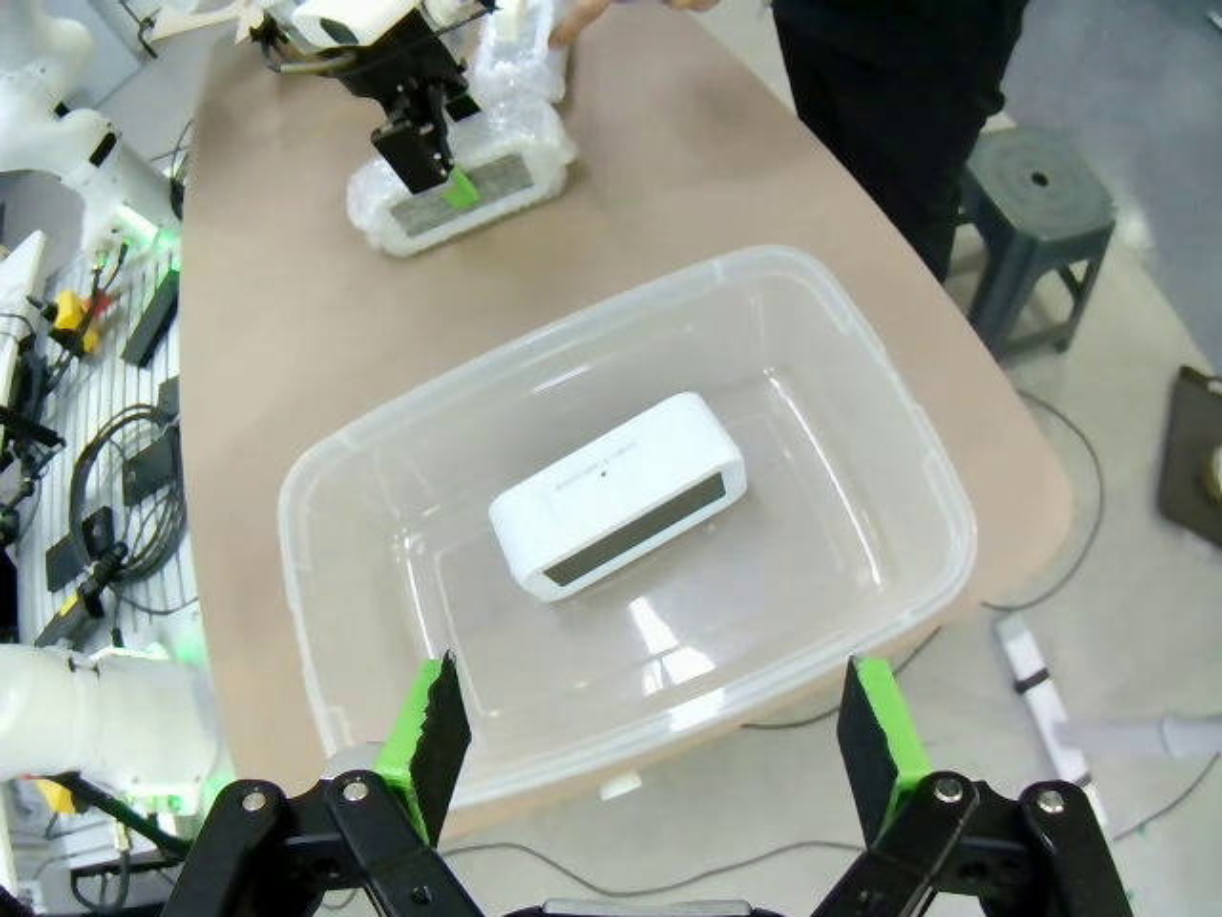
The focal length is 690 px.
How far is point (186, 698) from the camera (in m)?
0.56
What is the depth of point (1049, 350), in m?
1.30
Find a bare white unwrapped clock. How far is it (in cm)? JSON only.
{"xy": [613, 493], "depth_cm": 35.2}
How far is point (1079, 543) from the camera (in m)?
1.16
